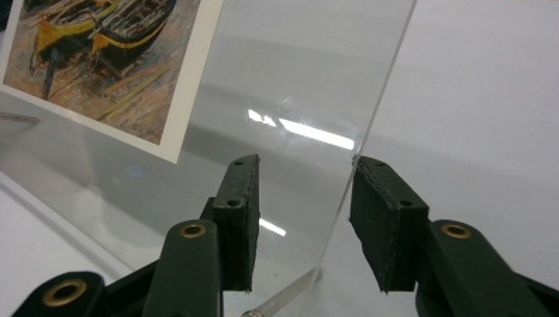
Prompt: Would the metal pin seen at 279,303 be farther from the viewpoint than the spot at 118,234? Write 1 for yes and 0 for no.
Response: 0

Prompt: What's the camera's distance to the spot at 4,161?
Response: 26.5 cm.

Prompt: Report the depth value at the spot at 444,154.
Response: That's 20.7 cm.

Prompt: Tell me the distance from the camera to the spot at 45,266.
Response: The camera is 19.2 cm from the spot at 45,266.

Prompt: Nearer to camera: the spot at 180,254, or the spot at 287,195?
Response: The spot at 180,254, it seems.

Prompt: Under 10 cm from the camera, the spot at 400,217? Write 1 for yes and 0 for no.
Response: 1

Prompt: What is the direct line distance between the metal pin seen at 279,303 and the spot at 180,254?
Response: They're about 10.9 cm apart.

